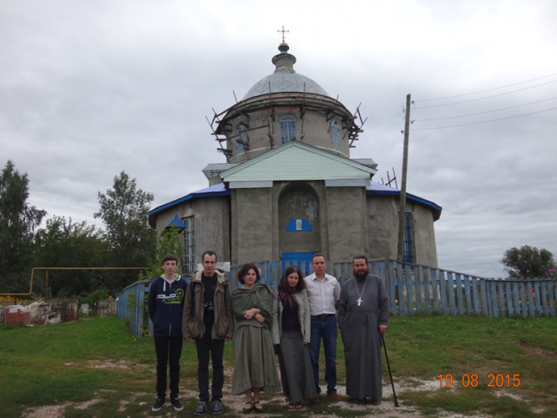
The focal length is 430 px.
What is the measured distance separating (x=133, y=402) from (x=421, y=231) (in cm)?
1511

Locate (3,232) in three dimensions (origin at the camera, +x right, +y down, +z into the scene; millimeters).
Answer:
(-21331, 1848, 33500)

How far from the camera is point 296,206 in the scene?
1634 centimetres

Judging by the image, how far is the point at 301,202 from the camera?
16.4m

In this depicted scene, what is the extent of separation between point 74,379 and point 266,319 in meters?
3.20

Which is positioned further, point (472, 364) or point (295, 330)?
point (472, 364)

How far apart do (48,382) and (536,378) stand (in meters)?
7.01

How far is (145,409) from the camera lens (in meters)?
5.16

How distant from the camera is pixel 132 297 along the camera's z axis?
422 inches

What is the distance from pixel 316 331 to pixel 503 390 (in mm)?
2608

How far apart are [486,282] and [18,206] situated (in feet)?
118

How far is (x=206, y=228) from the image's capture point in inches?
655

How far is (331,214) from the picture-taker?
1556cm

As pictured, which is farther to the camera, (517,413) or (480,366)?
(480,366)

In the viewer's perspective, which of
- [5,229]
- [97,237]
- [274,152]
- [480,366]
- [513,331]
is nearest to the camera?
[480,366]

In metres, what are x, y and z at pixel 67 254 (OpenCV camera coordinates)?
(-17.32, 3.73, 35.38)

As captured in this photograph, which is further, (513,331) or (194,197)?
(194,197)

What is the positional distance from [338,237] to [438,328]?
615 centimetres

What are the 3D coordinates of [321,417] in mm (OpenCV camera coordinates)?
(478, 2341, 4848)

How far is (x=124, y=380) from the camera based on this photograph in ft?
21.2

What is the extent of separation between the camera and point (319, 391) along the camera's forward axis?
221 inches

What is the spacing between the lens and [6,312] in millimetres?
14688

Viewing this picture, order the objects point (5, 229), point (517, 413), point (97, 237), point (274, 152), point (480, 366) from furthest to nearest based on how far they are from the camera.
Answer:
point (97, 237) > point (5, 229) > point (274, 152) > point (480, 366) > point (517, 413)
